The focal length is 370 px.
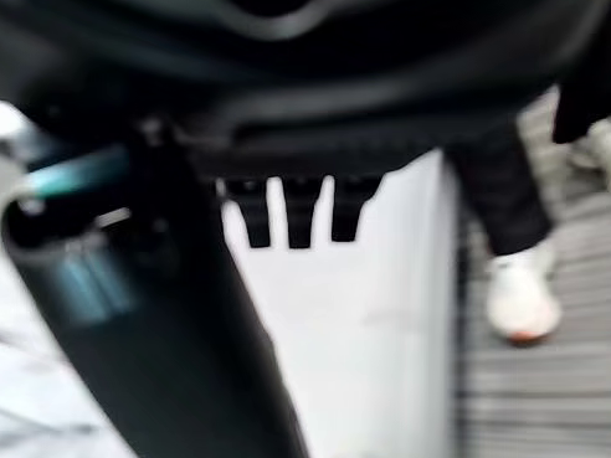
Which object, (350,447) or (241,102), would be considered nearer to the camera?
(241,102)

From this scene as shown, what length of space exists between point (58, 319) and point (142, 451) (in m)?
0.03

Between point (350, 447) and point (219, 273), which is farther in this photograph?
point (350, 447)

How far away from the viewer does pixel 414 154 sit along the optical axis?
7.4 cm

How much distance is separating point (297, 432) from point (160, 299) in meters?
0.05

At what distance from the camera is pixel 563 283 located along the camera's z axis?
0.72 m

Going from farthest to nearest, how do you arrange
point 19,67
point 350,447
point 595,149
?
point 595,149 → point 350,447 → point 19,67

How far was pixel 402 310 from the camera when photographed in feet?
1.26

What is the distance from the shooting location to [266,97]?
54 millimetres

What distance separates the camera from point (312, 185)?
120mm

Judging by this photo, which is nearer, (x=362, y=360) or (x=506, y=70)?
(x=506, y=70)

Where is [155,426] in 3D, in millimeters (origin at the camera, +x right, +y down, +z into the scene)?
(-29, 38, 68)

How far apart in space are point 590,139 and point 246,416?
105.2 cm

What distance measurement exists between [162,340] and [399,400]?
31.2 cm

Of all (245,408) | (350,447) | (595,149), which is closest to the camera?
(245,408)

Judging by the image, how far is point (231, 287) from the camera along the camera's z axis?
0.07 meters

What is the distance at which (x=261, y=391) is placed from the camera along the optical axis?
7.7 cm

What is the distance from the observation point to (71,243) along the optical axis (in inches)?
2.21

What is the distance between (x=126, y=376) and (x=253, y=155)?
46 mm

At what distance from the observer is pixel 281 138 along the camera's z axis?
0.06m

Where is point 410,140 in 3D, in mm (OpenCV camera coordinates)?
(18, -15, 66)

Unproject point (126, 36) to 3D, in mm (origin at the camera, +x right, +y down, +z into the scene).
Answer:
(-23, -24, 48)
